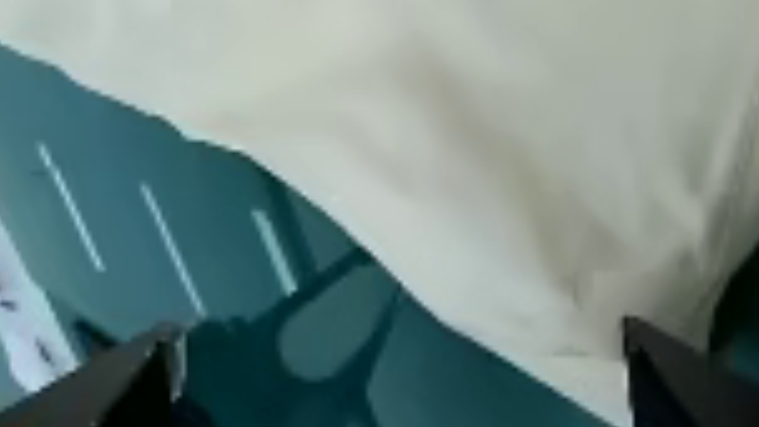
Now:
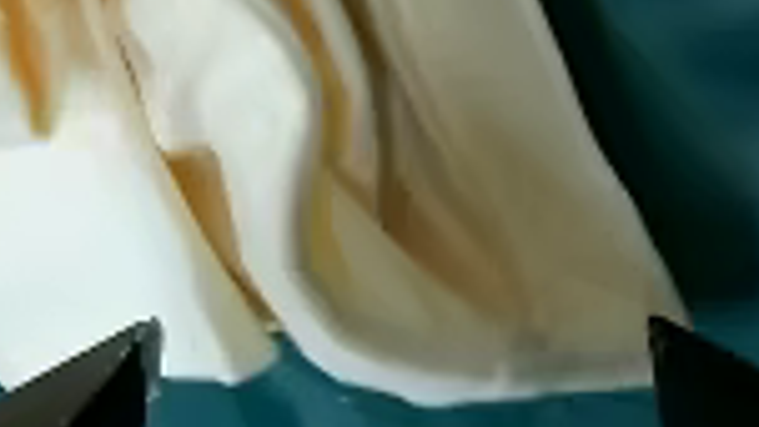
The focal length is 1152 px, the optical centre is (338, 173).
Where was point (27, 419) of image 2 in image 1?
on the gripper
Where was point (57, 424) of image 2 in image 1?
on the gripper
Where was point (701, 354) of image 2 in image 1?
on the gripper
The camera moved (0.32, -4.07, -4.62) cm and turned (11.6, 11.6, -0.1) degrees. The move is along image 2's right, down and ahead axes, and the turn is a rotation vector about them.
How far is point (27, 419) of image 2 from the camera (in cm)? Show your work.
Match in image 1: it moves with the camera, so can't triangulate
Depth ≈ 13.1 cm
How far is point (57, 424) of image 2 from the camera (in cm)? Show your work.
Match in image 1: it moves with the camera, so can't triangulate
Depth ≈ 13.1 cm
